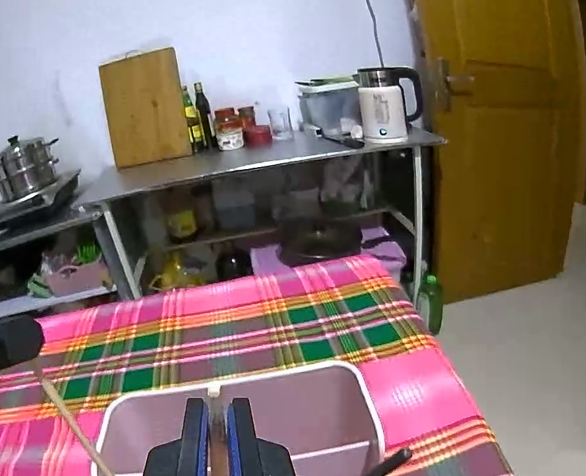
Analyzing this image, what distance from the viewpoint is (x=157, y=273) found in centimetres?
155.7

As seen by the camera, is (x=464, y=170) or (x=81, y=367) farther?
(x=464, y=170)

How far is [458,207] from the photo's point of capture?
4.755ft

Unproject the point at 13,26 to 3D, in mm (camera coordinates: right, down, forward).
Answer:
(-1071, -964, 1205)

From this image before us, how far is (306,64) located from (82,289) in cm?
120.8

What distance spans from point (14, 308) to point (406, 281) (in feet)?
4.85

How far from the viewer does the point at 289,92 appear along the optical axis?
154.9 cm

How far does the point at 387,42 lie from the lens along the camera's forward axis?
5.049 feet

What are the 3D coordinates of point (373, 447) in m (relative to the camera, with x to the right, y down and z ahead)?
(0.045, 0.103, 0.181)

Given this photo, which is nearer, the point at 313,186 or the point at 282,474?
the point at 282,474

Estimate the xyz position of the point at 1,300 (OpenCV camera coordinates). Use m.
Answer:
(-1.099, 0.201, 1.219)

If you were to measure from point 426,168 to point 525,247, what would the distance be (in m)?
0.65

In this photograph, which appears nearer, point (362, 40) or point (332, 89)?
point (332, 89)

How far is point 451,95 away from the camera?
4.200ft

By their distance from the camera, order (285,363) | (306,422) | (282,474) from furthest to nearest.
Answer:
(285,363) > (306,422) > (282,474)

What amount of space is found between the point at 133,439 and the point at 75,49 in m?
1.62

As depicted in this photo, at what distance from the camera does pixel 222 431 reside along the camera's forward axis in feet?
0.35

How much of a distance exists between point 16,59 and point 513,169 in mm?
2053

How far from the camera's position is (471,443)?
0.30m

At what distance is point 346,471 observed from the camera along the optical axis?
0.637 ft

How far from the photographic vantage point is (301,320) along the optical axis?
50.0 cm

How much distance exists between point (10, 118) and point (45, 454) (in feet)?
5.20

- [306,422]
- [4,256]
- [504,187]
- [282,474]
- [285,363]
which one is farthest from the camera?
[504,187]
